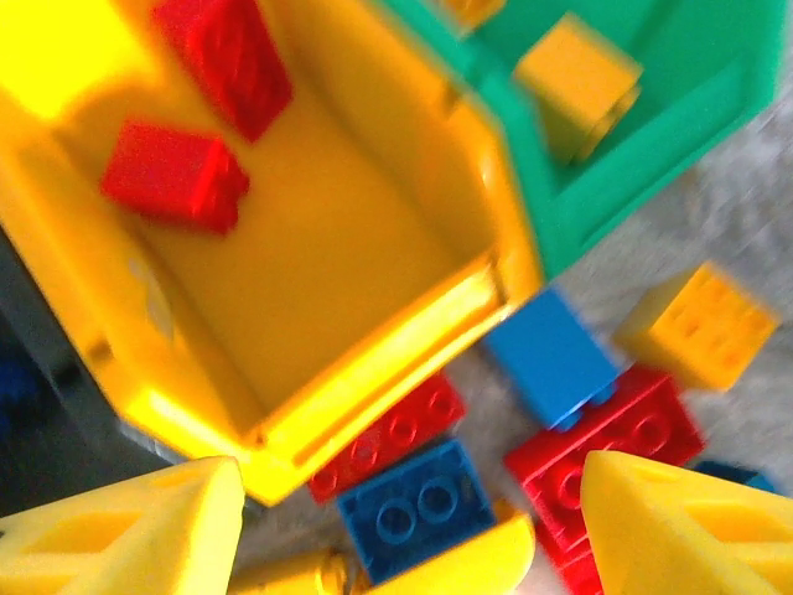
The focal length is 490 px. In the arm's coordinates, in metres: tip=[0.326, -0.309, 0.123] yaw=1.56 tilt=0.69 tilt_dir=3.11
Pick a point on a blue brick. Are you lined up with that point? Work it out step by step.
Blue brick: at (415, 508)
Spot straight below the gripper: (405, 454)
Gap right in the image ≈ 0.004 m
Gap up in the image ≈ -0.019 m
Image right, in the arm's axes = (cos(yaw), sin(yaw)) = (cos(1.56), sin(1.56)) = (0.011, 1.000)
Image up, in the arm's axes = (-sin(yaw), cos(yaw)) = (-1.000, 0.011)
Move = gap right × image right + gap up × image up = 0.004 × (0.011, 1.000) + (-0.019) × (-1.000, 0.011) = (0.019, 0.004) m
New position = tip + move = (0.326, -0.309) + (0.019, 0.004) = (0.345, -0.305) m
Distance to move = √(0.019² + 0.004²) = 0.019 m
Lined up (within 0.02 m)? 0.019 < 0.02, so yes
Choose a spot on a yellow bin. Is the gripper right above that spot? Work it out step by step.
Yellow bin: at (310, 284)
Spot straight below the gripper: (405, 454)
Gap right in the image ≈ -0.039 m
Gap up in the image ≈ 0.066 m
Image right, in the arm's axes = (cos(yaw), sin(yaw)) = (cos(1.56), sin(1.56)) = (0.011, 1.000)
Image up, in the arm's axes = (-sin(yaw), cos(yaw)) = (-1.000, 0.011)
Move = gap right × image right + gap up × image up = -0.039 × (0.011, 1.000) + 0.066 × (-1.000, 0.011) = (-0.066, -0.038) m
New position = tip + move = (0.326, -0.309) + (-0.066, -0.038) = (0.260, -0.347) m
Distance to move = √((-0.066)² + (-0.038)²) = 0.076 m
Lined up (within 0.02 m)? 0.076 ≥ 0.02, so no
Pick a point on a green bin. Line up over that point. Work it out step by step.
Green bin: at (644, 174)
Spot straight below the gripper: (405, 454)
Gap right in the image ≈ 0.087 m
Gap up in the image ≈ 0.097 m
Image right, in the arm's axes = (cos(yaw), sin(yaw)) = (cos(1.56), sin(1.56)) = (0.011, 1.000)
Image up, in the arm's axes = (-sin(yaw), cos(yaw)) = (-1.000, 0.011)
Move = gap right × image right + gap up × image up = 0.087 × (0.011, 1.000) + 0.097 × (-1.000, 0.011) = (-0.096, 0.088) m
New position = tip + move = (0.326, -0.309) + (-0.096, 0.088) = (0.230, -0.221) m
Distance to move = √((-0.096)² + 0.088²) = 0.130 m
Lined up before the move (within 0.02 m)? 0.130 ≥ 0.02, so no
